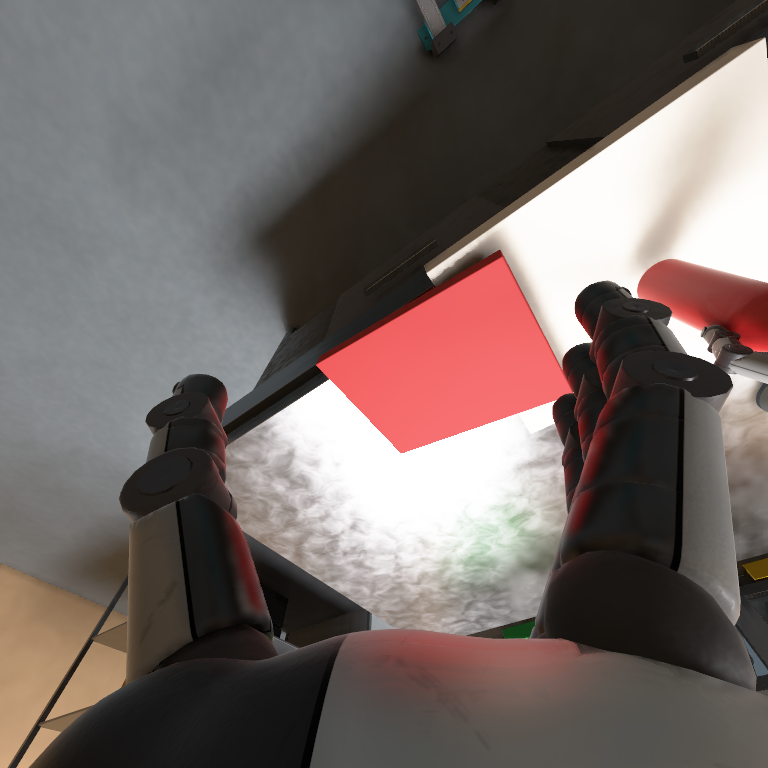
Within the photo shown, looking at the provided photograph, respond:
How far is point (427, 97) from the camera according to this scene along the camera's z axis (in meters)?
1.139

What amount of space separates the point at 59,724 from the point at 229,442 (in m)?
2.428

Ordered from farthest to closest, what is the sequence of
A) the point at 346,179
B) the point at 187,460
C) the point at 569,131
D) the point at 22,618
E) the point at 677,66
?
the point at 22,618 → the point at 346,179 → the point at 569,131 → the point at 677,66 → the point at 187,460

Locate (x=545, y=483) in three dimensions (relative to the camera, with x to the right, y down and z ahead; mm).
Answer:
(397, 245, 846)

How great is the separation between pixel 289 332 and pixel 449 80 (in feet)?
3.580

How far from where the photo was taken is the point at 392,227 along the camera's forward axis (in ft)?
4.459

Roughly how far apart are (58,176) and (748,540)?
100.68 inches

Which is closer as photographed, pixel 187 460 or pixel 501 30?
pixel 187 460

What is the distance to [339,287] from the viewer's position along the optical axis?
149.4cm

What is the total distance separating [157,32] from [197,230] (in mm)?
567

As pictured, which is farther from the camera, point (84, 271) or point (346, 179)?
point (84, 271)

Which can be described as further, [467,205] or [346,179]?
[346,179]

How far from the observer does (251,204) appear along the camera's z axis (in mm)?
1320

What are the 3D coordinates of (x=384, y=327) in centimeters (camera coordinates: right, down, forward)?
(0.1, -9.2, 56.0)

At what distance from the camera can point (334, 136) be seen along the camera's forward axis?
1200 mm

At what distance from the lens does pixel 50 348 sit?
5.495 ft

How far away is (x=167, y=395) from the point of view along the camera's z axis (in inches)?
71.78

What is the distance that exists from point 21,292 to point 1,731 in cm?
311.5

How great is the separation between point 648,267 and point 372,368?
45.3 cm

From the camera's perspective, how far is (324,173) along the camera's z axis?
1.261 metres

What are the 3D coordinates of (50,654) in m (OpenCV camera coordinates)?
(-2.652, 2.151, 2.734)

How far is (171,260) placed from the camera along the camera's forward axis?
4.719ft

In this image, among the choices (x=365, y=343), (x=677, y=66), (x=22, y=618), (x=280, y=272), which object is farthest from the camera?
(x=22, y=618)
